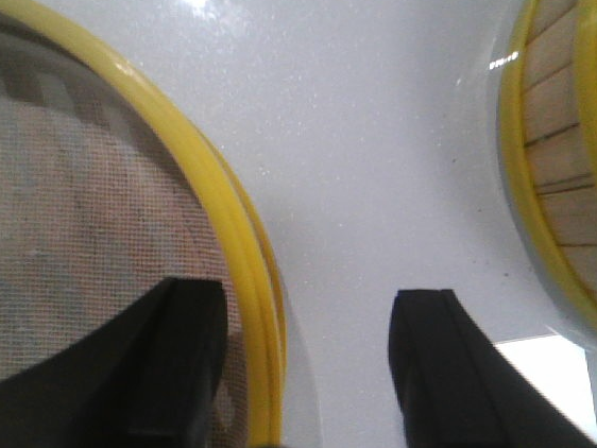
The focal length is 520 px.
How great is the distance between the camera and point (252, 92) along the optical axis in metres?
0.19

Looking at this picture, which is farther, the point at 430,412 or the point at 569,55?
the point at 569,55

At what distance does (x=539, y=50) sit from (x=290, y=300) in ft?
0.40

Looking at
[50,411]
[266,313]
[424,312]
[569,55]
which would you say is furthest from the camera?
[569,55]

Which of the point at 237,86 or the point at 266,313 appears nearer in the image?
the point at 266,313

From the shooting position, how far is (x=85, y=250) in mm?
180

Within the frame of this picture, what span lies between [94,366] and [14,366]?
0.12 m

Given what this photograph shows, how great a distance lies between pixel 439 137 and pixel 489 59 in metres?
0.04

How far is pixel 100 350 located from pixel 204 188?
0.05 meters

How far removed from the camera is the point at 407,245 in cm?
19.0

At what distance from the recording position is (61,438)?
6.5 centimetres

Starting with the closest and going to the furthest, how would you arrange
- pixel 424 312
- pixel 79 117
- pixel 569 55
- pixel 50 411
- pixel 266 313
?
pixel 50 411 → pixel 424 312 → pixel 266 313 → pixel 569 55 → pixel 79 117

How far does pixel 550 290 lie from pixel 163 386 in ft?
0.51

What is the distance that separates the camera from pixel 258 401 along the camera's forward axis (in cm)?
13.1

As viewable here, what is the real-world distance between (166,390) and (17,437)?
0.02m

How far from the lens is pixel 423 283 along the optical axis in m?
0.19

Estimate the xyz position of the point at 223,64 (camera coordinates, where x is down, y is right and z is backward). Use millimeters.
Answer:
(-59, -28, -192)

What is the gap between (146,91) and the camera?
0.13 metres

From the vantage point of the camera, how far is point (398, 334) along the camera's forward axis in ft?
0.35

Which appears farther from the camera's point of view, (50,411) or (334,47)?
(334,47)

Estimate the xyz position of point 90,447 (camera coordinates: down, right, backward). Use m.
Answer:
(0.029, -0.027, -0.071)

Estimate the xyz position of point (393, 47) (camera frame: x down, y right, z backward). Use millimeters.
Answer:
(-67, 36, -194)

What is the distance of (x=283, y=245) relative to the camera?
18.9cm
